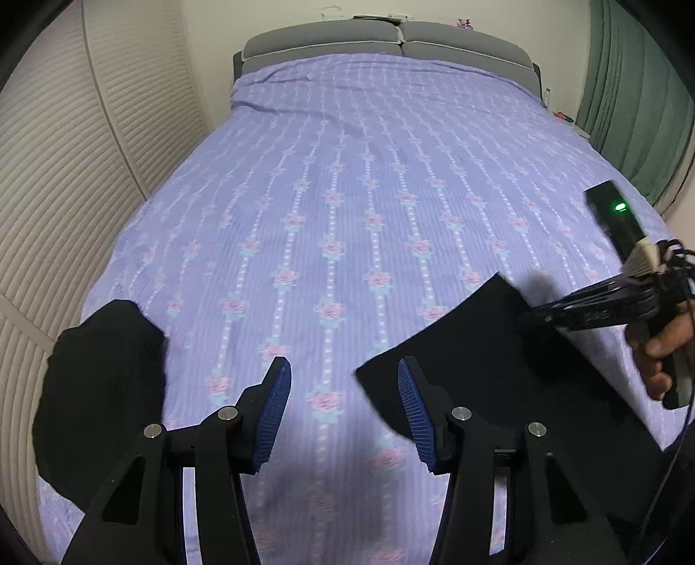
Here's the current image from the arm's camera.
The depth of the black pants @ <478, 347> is 219 millimetres.
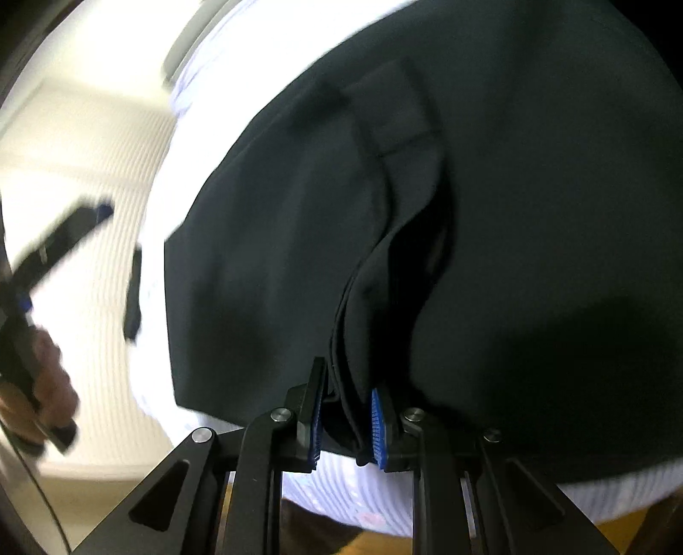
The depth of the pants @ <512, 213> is 91 millimetres.
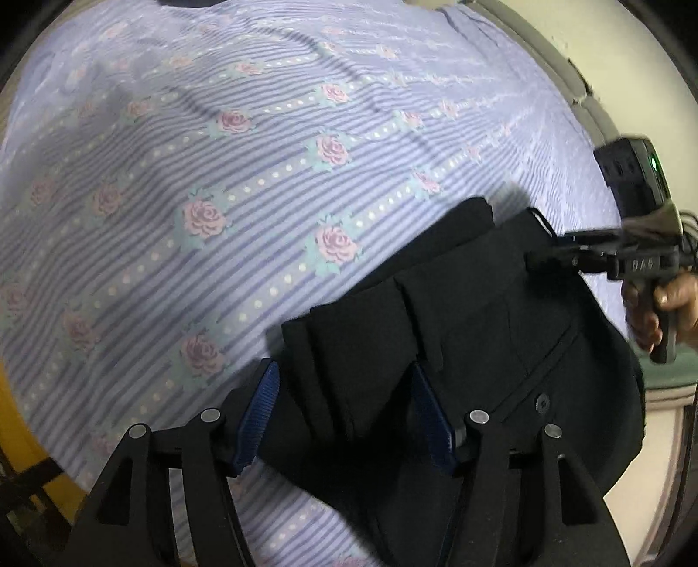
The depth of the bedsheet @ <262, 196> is 127 millimetres.
